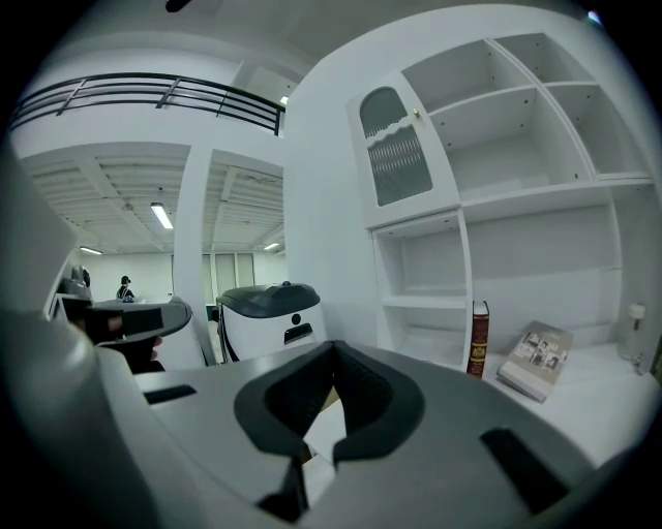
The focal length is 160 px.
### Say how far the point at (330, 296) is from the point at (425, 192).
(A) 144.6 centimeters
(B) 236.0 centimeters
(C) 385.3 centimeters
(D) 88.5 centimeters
(D) 88.5 centimeters

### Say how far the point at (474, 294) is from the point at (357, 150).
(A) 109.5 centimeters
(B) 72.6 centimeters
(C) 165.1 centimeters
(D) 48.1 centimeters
(B) 72.6 centimeters

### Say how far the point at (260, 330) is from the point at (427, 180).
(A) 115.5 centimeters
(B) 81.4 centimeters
(B) 81.4 centimeters

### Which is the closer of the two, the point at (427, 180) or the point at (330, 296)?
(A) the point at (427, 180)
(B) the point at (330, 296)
(A) the point at (427, 180)

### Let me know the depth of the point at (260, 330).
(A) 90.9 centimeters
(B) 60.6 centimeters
(B) 60.6 centimeters

